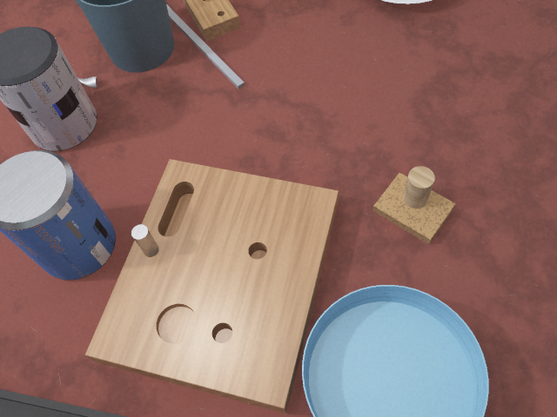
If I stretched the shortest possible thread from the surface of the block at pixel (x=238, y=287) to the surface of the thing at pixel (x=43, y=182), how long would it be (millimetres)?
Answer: 25
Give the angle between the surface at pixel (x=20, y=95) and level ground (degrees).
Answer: 90
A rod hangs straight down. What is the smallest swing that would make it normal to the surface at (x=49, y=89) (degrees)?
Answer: 90
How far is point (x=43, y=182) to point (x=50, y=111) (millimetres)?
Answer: 129
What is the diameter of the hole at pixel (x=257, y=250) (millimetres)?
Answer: 17
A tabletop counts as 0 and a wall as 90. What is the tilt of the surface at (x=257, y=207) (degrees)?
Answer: 0
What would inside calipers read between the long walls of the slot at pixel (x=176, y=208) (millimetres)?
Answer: 20
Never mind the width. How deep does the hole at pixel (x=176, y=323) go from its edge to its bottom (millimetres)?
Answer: 7
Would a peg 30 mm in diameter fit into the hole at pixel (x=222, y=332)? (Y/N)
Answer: N
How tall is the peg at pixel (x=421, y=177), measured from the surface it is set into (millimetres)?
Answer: 37
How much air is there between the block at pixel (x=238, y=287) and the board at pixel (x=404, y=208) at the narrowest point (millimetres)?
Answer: 34
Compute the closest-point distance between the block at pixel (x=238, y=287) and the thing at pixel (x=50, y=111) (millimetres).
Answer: 108
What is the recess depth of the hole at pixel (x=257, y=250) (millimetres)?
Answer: 17
